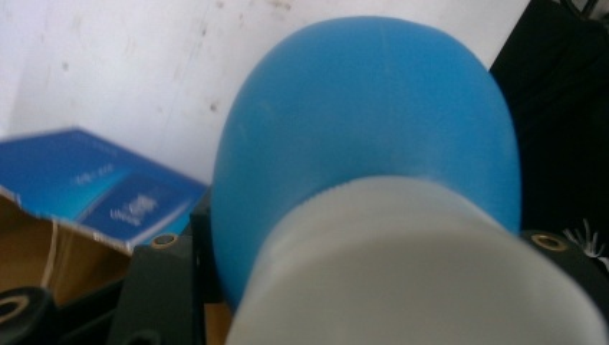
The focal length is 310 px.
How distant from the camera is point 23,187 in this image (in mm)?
208

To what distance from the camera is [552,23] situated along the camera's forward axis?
42.7 centimetres

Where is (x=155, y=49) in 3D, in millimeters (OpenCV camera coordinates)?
(-155, -128, 321)

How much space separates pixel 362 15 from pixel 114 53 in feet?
0.85

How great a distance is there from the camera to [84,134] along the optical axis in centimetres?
33.0

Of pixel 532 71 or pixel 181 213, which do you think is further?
pixel 532 71

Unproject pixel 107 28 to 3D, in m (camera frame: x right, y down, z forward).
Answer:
(-0.201, -0.147, 0.314)

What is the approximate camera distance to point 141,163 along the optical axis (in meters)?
0.33

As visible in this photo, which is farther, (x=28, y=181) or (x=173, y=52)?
(x=173, y=52)

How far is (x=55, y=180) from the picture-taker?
0.23 metres

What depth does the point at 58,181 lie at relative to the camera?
0.23 metres

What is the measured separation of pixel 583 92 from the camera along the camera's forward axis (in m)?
0.42

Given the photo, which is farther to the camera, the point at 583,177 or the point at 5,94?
the point at 583,177

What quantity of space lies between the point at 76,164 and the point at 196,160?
0.11 metres

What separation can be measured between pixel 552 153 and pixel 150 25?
1.765ft

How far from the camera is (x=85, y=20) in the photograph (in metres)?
0.31

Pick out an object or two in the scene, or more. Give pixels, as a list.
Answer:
- blue bottle [366, 108]
- white cap [402, 275]

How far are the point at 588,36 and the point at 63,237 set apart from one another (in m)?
0.63
